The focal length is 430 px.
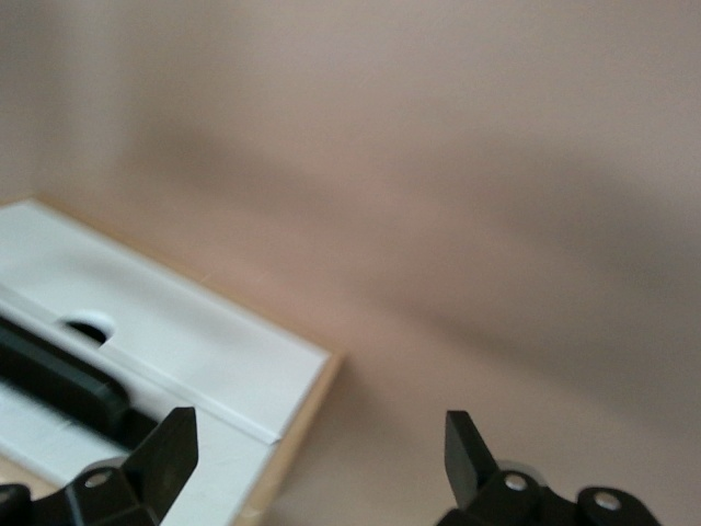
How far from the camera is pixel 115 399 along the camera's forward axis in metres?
0.244

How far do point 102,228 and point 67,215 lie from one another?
0.036m

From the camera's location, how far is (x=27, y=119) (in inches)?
14.74

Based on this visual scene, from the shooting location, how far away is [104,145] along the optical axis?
362 millimetres

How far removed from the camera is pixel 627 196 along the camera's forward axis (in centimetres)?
26.4

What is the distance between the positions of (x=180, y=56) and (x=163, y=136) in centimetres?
6.4

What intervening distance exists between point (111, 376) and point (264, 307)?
145mm

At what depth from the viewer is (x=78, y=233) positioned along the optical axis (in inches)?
14.91

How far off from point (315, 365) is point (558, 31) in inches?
11.32

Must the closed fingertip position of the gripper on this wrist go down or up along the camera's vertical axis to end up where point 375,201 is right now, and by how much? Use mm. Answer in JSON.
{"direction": "up", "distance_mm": 107}

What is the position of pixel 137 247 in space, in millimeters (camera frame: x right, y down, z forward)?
(-202, -16, 394)

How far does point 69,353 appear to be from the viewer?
26.0 cm

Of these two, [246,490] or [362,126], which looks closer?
[246,490]

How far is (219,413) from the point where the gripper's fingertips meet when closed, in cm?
15.0

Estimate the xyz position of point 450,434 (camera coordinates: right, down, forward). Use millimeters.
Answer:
(32, 56, 139)

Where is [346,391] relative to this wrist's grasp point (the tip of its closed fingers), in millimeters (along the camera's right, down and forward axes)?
(5, 57, 226)

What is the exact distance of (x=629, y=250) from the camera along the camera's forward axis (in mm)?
276

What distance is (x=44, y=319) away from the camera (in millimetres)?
292

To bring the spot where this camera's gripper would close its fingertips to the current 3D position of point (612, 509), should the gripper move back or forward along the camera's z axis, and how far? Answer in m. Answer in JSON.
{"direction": "back", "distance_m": 0.072}

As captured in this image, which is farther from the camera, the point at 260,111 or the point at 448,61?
the point at 260,111

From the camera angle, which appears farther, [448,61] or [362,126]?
[362,126]

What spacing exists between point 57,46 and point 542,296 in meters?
0.424

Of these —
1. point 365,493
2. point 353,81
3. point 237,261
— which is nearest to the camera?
point 353,81

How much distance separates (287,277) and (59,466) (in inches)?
7.66

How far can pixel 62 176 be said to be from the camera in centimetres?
38.8

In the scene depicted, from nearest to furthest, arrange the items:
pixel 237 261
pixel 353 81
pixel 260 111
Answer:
pixel 353 81
pixel 260 111
pixel 237 261

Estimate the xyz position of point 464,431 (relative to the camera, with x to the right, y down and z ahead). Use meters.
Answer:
(0.034, 0.051, 0.130)
